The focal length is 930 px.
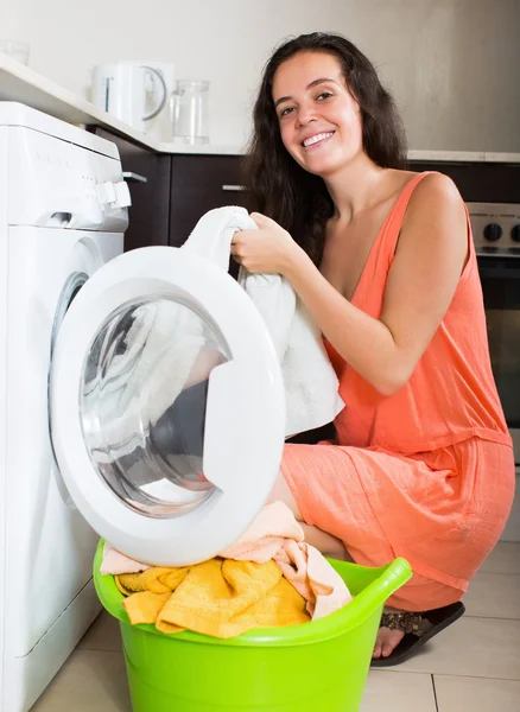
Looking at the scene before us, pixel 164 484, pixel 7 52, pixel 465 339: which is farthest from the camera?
pixel 7 52

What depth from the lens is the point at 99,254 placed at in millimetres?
1672

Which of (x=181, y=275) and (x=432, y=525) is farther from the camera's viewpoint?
(x=432, y=525)

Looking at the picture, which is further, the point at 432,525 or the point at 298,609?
the point at 432,525

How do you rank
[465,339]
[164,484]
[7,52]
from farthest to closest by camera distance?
1. [7,52]
2. [465,339]
3. [164,484]

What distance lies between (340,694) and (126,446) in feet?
1.58

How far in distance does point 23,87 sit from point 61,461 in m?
0.60

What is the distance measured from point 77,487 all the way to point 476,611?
983mm

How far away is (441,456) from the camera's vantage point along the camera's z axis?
168 cm

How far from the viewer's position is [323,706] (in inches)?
51.0

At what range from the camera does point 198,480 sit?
1.31 meters

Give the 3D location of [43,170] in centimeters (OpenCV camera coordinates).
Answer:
(-31, -27, 134)

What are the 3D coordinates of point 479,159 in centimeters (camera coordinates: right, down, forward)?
(54, -48, 228)

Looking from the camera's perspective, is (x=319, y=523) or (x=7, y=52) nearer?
(x=319, y=523)

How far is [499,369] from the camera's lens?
2.38 m

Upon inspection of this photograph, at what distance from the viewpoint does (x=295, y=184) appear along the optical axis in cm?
190

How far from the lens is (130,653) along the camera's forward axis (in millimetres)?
1320

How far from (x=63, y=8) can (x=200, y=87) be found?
49 cm

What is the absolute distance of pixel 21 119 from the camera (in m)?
1.30

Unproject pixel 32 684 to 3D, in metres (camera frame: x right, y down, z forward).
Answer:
(-0.35, 0.51, 1.43)

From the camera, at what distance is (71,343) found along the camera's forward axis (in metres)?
1.33

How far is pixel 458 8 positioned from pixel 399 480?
5.51 ft

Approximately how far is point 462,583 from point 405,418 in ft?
1.01
